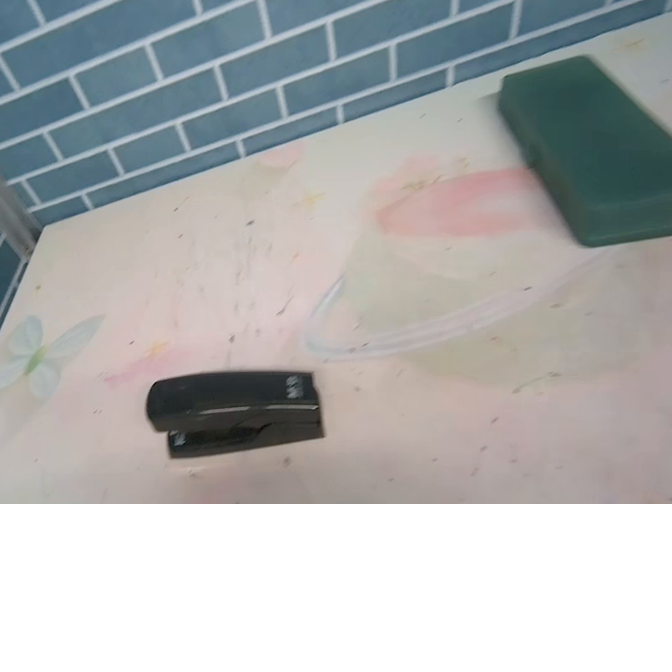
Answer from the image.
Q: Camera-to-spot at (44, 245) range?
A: 17.6 inches
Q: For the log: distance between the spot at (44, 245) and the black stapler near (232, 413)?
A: 14.9 inches
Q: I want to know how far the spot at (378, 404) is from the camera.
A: 10.1 inches
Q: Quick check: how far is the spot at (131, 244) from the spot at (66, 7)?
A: 8.6 inches
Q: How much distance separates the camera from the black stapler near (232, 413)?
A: 8.7 inches
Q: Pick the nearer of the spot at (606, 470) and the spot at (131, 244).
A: the spot at (606, 470)
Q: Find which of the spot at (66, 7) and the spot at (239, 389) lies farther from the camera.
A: the spot at (66, 7)
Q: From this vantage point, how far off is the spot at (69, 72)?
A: 16.5 inches
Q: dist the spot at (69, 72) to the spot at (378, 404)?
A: 17.0 inches
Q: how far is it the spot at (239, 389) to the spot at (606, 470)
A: 7.2 inches
